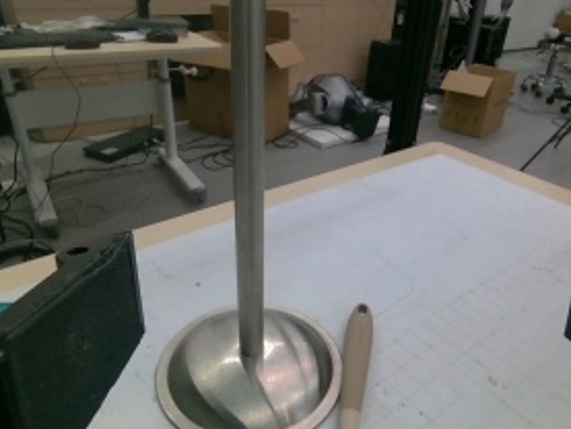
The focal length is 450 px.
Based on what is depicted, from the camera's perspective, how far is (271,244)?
52.3cm

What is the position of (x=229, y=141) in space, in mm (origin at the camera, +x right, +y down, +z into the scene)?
(-310, -413, 2573)

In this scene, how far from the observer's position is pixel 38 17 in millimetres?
2184

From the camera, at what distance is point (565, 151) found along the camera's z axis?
268.1cm

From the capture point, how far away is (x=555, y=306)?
435 millimetres

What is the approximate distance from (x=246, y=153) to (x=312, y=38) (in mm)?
2931

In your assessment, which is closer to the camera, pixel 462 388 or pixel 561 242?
pixel 462 388

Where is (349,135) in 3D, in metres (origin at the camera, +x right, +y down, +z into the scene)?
(0.383, -0.469, 2.654)

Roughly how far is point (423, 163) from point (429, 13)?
968mm

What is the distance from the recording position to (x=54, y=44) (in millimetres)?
1460

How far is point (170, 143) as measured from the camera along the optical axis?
6.968ft

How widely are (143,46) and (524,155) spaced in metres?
2.183

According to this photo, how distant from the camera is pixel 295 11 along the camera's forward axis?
2787 millimetres

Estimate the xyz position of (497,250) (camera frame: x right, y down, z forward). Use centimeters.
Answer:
(25.5, 4.3, 52.2)

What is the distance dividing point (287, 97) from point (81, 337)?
2.615 meters

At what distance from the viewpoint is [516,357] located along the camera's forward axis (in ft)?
1.231

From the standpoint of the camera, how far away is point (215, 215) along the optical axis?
0.579 m

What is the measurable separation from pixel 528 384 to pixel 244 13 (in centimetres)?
34.7

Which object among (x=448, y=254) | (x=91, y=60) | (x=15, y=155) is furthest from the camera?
(x=15, y=155)

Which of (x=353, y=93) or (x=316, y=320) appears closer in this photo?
(x=316, y=320)

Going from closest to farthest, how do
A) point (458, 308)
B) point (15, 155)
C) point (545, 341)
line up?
point (545, 341) < point (458, 308) < point (15, 155)

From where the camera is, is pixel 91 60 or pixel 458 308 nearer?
pixel 458 308

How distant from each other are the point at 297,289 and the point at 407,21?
4.458 ft
